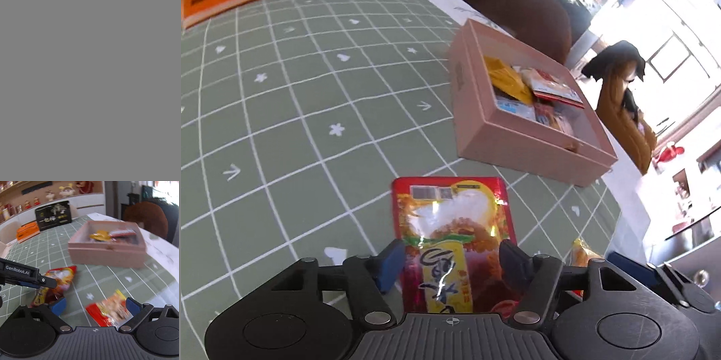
[request] How distant is the spot at <93, 302> from the brown chair located at <146, 214>?
1: 99.8cm 2: 27.5cm 3: 52.4cm 4: 189.9cm
[reply] 1
[request] I'm trying to tell which is farther from the camera, the spot at <40, 265> or the orange box located at <28, 231>.
1: the orange box located at <28, 231> 2: the spot at <40, 265>
[reply] 1
[request] From this vantage point, how far off is the spot at <16, 316>?
1: 9.5cm 2: 6.4cm 3: 4.2cm
[reply] 2
[request] Looking at this photo, what's the depth of the black gift box located at <53, 217>?
1: 95.3cm 2: 58.1cm
[reply] 2
